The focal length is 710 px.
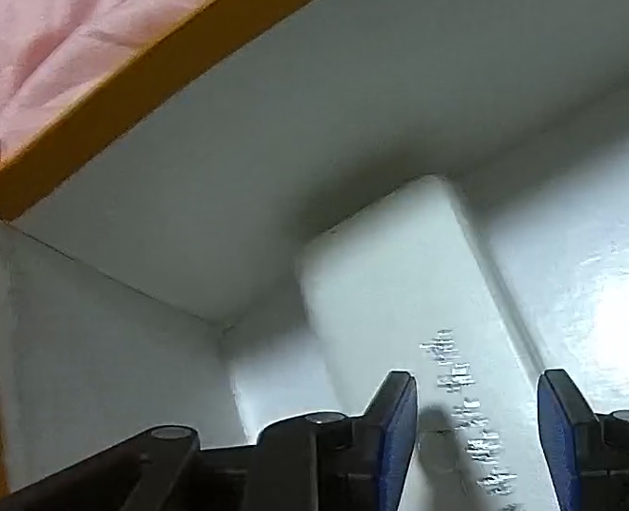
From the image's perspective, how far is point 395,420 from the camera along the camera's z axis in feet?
0.410

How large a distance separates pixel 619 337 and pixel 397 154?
8.5 centimetres

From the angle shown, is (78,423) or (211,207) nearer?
(78,423)

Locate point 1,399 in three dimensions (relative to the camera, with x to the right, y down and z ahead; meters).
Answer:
(-0.075, 0.034, 0.153)

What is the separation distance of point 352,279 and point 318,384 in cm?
4.1

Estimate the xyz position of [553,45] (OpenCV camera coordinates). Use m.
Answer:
(0.066, -0.060, 0.184)

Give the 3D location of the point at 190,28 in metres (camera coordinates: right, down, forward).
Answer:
(-0.029, -0.048, 0.147)

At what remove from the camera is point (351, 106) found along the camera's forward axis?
0.183 meters

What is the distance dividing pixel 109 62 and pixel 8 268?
149 mm

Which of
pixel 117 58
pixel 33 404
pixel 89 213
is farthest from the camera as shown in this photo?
pixel 117 58

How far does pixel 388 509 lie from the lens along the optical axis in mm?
110

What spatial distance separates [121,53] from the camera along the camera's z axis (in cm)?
29.6

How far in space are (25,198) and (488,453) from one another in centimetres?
13.4

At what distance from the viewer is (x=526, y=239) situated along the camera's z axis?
0.212 meters

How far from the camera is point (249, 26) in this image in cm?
15.1

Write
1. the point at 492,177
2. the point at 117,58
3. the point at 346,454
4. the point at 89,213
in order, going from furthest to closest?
the point at 117,58, the point at 492,177, the point at 89,213, the point at 346,454

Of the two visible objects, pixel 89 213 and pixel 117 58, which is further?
pixel 117 58

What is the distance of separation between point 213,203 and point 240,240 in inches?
0.88

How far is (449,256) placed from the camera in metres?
0.193

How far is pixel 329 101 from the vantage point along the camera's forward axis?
17.9 centimetres

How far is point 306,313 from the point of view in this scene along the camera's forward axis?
0.238 metres

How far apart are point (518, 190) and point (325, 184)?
0.062m
